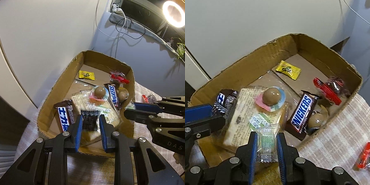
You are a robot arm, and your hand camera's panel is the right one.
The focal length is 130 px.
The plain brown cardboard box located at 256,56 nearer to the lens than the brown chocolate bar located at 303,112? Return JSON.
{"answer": false}

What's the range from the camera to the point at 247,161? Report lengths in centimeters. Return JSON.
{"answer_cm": 7}

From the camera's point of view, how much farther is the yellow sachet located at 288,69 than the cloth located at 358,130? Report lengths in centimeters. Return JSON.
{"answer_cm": 6}

